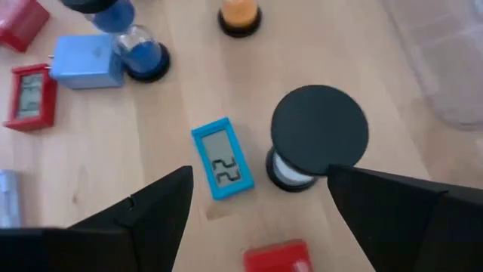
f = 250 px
Once the image is turned upside down by a half-turn rotation, is the black-topped hourglass on the left or right of the teal clock? Answer: left
Suppose the black-topped hourglass is dragged straight away from the teal clock. Which way does it move in the camera's view, right or left? Answer: right
Would a depth camera at this viewpoint give the black-topped hourglass a greater depth reading than the teal clock? Answer: no
In top-left-origin pixel coordinates, would checking whether the y of the red block at pixel (279, 256) is below the y of the black-topped hourglass numerically return true? Answer: no
If a waterline drawn on the image rose steadily from its bottom edge, which of the black-topped hourglass or the red block at pixel (279, 256) would it reach last? Answer: the black-topped hourglass
